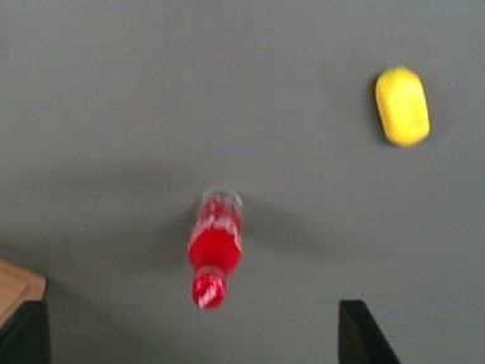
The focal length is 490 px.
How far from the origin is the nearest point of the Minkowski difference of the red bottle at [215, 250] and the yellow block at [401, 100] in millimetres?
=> 173
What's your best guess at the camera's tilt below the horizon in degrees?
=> 71
